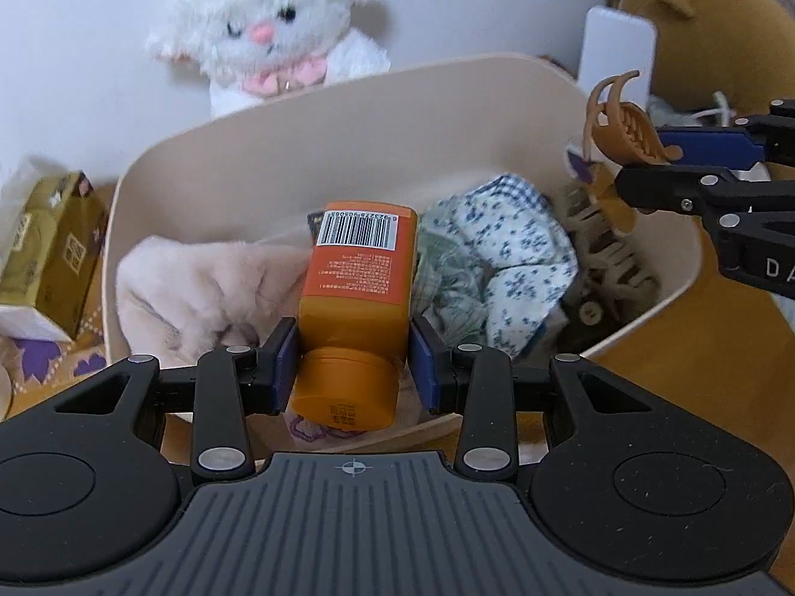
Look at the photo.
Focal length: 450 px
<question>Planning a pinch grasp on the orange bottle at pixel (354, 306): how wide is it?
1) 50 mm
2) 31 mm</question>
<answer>2</answer>
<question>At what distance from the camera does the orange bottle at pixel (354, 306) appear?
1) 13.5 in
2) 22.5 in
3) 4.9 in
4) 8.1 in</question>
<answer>3</answer>
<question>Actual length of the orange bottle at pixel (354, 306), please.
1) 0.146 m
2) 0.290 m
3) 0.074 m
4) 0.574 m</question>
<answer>3</answer>
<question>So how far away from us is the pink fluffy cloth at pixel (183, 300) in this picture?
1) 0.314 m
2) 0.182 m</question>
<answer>2</answer>
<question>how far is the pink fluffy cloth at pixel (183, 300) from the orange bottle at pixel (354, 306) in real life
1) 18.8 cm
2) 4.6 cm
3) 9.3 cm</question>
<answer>3</answer>
